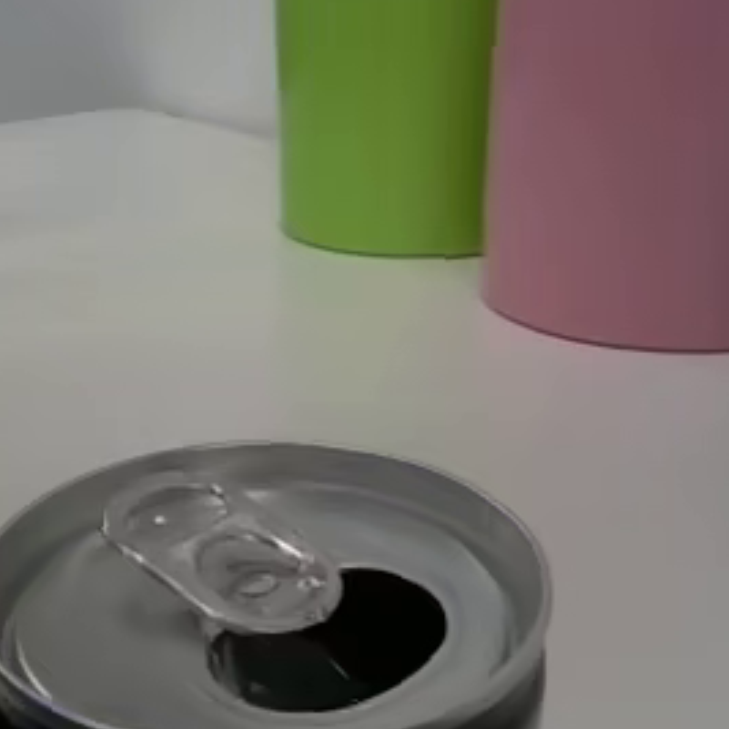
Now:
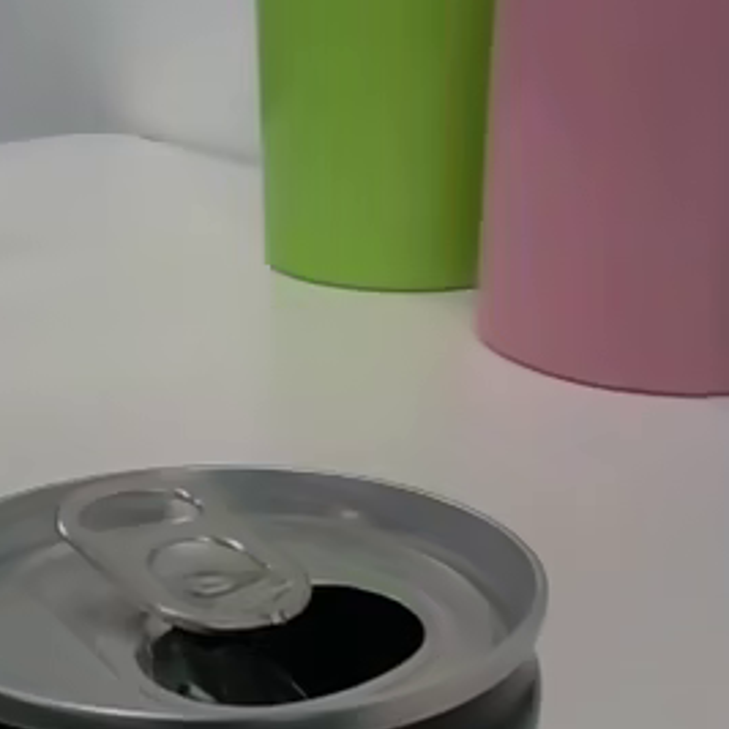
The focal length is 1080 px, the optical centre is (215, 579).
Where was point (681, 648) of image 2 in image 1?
[655, 575]
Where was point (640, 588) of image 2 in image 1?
[621, 524]
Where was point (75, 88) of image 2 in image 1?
[98, 64]
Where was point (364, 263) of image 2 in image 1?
[376, 232]
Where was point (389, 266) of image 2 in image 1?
[400, 234]
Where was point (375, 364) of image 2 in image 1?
[384, 326]
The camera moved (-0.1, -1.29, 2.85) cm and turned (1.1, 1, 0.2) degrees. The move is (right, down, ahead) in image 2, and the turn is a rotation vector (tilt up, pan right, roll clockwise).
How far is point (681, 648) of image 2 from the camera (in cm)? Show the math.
Same point in image 1: (655, 575)
Lens distortion: small
With the camera's turn undone = (655, 575) rotated by (-1.1, -1, -0.2) degrees = (633, 594)
Shift in y = 594 - 648 = -54 px
Pixels from centre = 594 - 579 = 15 px
Depth = (focal length · move down - pixels from centre · move ahead) / shift = (1080 · (-1.29) - 15 · 2.85) / (-54) = (-1393.2 - 42.75) / (-54) = -1435.95 / (-54) = 26.6 cm
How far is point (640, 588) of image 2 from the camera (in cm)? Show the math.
Same point in image 1: (621, 524)
Lens distortion: small
With the camera's turn undone = (621, 524) rotated by (-1.1, -1, -0.2) degrees = (599, 544)
Shift in y = 544 - 588 = -44 px
Pixels from centre = 544 - 579 = -35 px
Depth = (focal length · move down - pixels from centre · move ahead) / shift = (1080 · (-1.29) - (-35) · 2.85) / (-44) = (-1393.2 - (-99.75)) / (-44) = -1293.45 / (-44) = 29.4 cm
